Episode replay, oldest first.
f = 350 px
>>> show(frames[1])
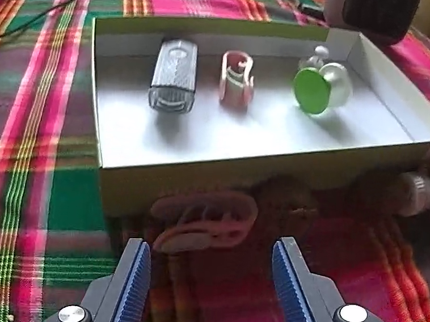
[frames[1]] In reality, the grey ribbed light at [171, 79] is 2.6 centimeters wide.
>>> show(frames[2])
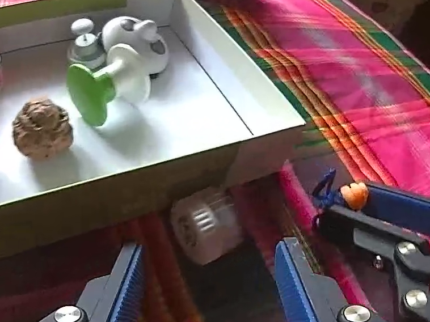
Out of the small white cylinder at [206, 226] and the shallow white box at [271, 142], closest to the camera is the small white cylinder.
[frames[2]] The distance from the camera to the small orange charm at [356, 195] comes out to 15.2 centimeters.
